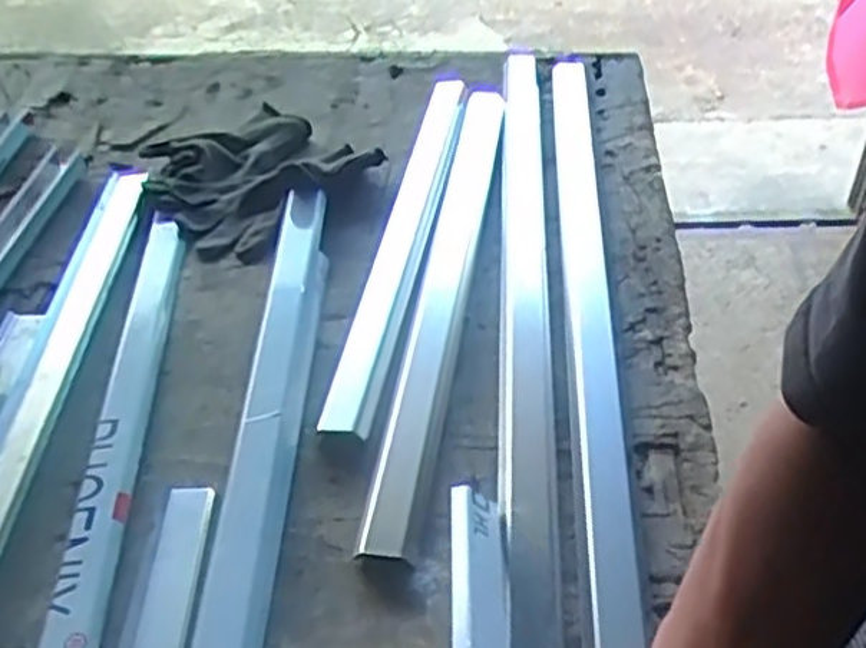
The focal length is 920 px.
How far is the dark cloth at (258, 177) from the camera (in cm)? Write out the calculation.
Endpoints: (202, 261), (348, 144)
True size ≈ 20.1 cm
Apparent size = √((348 - 202)² + (261 - 144)²) = 187 px
Distance = focal length · true size / apparent size = 920 · 20.1 / 187 = 98.9 cm
